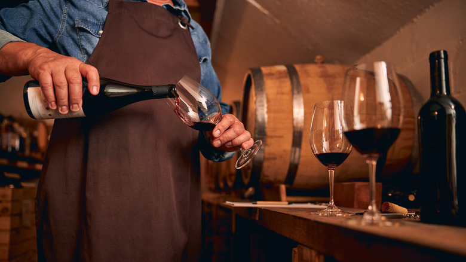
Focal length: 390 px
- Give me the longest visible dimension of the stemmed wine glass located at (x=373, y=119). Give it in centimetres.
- 22.1 cm
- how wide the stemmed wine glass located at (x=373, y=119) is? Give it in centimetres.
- 8.0 cm
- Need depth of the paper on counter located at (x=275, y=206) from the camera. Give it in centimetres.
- 92.2 cm
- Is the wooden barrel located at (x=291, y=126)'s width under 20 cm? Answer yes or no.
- no
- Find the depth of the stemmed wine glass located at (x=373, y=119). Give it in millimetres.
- 525 mm
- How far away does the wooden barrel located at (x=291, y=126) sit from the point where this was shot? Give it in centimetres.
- 117.9 cm
